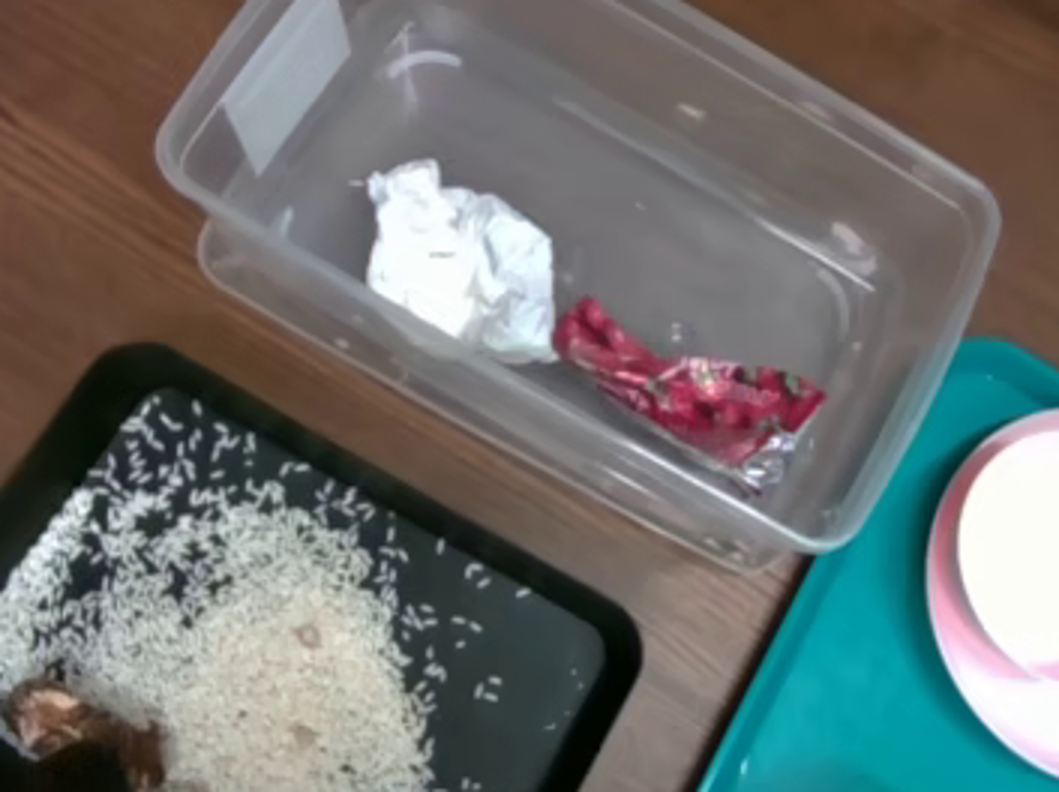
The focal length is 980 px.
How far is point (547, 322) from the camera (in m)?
0.446
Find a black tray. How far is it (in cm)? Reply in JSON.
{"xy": [556, 640], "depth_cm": 45.2}
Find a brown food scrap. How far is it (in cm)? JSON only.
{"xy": [55, 721], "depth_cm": 40.0}
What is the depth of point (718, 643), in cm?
46.7
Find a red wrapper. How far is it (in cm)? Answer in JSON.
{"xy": [730, 406], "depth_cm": 44.1}
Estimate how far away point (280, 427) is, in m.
0.454
